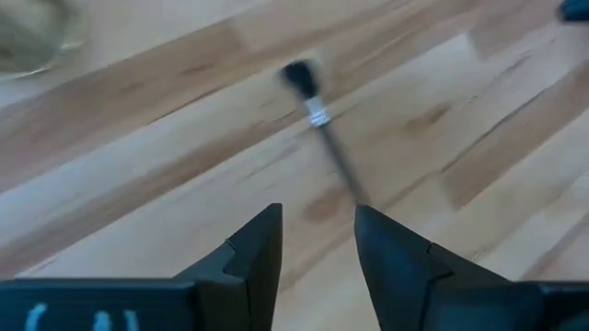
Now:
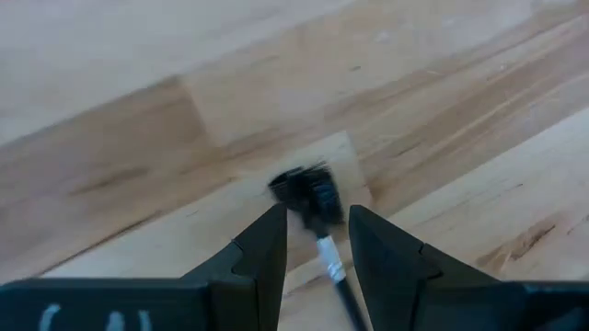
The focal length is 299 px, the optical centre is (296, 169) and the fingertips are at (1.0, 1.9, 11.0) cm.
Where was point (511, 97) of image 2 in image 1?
[404, 32]
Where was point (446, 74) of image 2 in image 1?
[369, 18]
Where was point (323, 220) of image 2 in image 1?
[308, 93]
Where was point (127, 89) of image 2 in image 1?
[207, 23]
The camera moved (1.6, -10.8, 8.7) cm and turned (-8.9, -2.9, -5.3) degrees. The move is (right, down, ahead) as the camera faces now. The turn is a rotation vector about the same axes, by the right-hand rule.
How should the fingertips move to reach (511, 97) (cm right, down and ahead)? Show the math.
Same point in image 1: (404, 32)
Lens distortion: small
Corrected for the turn = (404, 32) rotated by (8.9, 2.9, 5.3) degrees = (448, -20)
Parallax in y = -20 - 97 = -117 px
Pixels from centre = -20 - 169 = -189 px
Depth = (focal length · move down - pixels from centre · move ahead) / parallax = (299 · (-10.8) - (-189) · 8.7) / (-117) = (-3229.2 - (-1644.3)) / (-117) = -1584.9 / (-117) = 13.5 cm
Right of the camera = (x - centre x) · depth / focal length = (511 - 296) · 13.5 / 299 = 9.7 cm
Down from the camera = (y - centre y) · depth / focal length = (97 - 169) · 13.5 / 299 = -3.3 cm
Offset = (right, down, depth) - fingertips = (9.7, -3.3, 13.5) - (1.0, 1.9, 11.0) = (8.7, -5.2, 2.5) cm
Would closing now pinch that exact spot? no
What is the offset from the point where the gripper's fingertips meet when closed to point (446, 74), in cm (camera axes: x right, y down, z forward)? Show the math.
Same point in image 1: (369, 18)
Lens distortion: small
Corrected for the turn = (369, 18) rotated by (8.9, 2.9, 5.3) degrees = (411, -39)
Parallax in y = -39 - 74 = -113 px
Pixels from centre = -39 - 169 = -208 px
Depth = (focal length · move down - pixels from centre · move ahead) / parallax = (299 · (-10.8) - (-208) · 8.7) / (-113) = (-3229.2 - (-1809.6)) / (-113) = -1419.6 / (-113) = 12.6 cm
Right of the camera = (x - centre x) · depth / focal length = (446 - 296) · 12.6 / 299 = 6.3 cm
Down from the camera = (y - centre y) · depth / focal length = (74 - 169) · 12.6 / 299 = -4.0 cm
Offset = (right, down, depth) - fingertips = (6.3, -4.0, 12.6) - (1.0, 1.9, 11.0) = (5.3, -5.9, 1.6) cm
Would closing now pinch that exact spot? no
